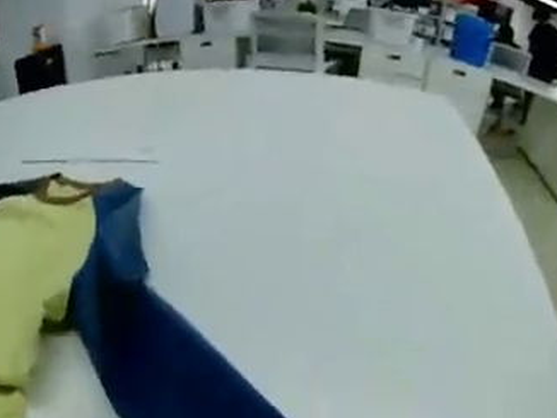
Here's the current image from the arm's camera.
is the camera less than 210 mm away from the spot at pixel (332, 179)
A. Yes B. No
B. No
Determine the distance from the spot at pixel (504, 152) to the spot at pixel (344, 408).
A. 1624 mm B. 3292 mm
B. 3292 mm
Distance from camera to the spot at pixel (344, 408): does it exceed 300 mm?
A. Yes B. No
B. No
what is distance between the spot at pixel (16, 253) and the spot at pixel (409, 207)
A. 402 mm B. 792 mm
A. 402 mm
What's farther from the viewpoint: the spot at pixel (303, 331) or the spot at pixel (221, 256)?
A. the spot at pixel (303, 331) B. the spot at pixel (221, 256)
B. the spot at pixel (221, 256)
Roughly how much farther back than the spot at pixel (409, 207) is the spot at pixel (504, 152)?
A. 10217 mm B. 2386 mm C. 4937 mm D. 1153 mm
B. 2386 mm
